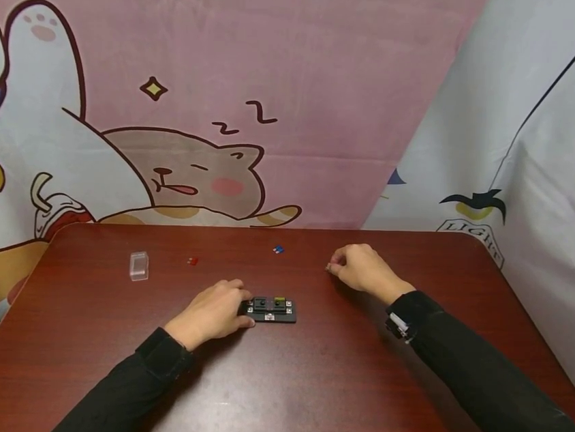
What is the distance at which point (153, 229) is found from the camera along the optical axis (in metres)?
0.737

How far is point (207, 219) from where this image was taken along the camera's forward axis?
2.382ft

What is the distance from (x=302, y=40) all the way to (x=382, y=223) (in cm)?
49.1

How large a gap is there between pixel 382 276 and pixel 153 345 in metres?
0.382

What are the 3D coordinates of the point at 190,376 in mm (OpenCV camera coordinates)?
(-161, 296, 504)

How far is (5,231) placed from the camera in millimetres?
522

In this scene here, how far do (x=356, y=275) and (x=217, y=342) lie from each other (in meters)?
0.280

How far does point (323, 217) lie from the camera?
0.746 meters

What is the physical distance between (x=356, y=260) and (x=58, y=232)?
2.186ft

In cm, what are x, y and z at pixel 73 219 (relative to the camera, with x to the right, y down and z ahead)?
(-51.4, 0.8, 70.0)

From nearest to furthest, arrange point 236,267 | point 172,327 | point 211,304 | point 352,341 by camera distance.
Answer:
1. point 172,327
2. point 211,304
3. point 352,341
4. point 236,267

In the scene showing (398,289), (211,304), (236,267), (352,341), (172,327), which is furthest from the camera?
(236,267)

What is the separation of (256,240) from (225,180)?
19.2 centimetres

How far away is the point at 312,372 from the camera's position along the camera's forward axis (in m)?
0.535

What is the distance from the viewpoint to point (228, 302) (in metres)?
0.496

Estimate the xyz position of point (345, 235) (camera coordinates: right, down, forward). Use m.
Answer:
(0.141, 0.053, 0.805)

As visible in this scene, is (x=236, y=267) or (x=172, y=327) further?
(x=236, y=267)

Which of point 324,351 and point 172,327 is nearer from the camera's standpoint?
point 172,327

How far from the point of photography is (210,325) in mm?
456

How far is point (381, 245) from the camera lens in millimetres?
784

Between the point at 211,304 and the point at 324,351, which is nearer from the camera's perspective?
the point at 211,304

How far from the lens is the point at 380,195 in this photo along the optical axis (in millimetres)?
686

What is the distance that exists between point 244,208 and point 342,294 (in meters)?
0.287
